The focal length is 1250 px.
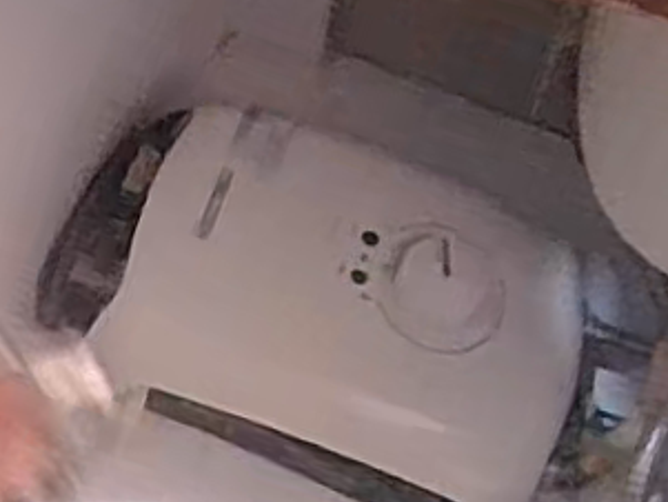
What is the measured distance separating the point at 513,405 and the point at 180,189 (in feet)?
0.645

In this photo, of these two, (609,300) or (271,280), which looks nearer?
(271,280)

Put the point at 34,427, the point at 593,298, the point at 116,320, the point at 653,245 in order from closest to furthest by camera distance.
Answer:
the point at 34,427
the point at 653,245
the point at 116,320
the point at 593,298

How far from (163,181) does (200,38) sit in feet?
0.537

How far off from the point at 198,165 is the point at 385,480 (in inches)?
7.31

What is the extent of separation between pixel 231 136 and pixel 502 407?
0.635 feet

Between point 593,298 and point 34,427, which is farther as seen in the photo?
point 593,298

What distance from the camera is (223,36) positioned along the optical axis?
2.489 ft

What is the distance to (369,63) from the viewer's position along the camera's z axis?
75.2 cm

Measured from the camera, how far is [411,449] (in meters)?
0.630

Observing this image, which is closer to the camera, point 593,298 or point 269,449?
point 269,449

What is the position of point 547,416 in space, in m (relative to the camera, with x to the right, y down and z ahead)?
(0.106, 0.082, 0.628)

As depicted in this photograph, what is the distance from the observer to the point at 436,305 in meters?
0.621

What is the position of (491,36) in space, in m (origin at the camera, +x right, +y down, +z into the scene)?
(0.091, -0.124, 0.725)

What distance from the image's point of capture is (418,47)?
0.741m

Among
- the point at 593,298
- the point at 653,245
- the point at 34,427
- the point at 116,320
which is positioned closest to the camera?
the point at 34,427

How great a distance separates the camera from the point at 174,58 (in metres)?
0.756

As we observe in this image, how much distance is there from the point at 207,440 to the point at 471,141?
243 mm

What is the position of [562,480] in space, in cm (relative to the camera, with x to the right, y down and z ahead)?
(11.5, 11.6, 63.9)

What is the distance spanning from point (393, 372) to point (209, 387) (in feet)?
0.304

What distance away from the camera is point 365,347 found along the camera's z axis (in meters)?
0.624

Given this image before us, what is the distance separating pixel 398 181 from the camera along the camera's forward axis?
652 mm

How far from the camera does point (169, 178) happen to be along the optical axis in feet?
2.041
